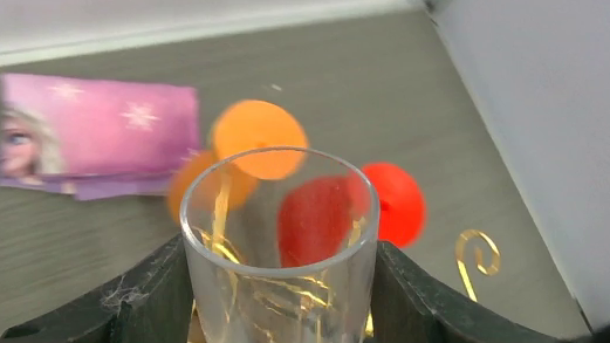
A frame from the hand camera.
[request] What's the distance from my viewpoint to the pink pouch at pixel [66, 127]? Measure in cm. No need to be exact.
[reply] 56
[request] So how long's the pink pouch at pixel [66, 127]? Measure in cm. No need to be exact.
[reply] 23
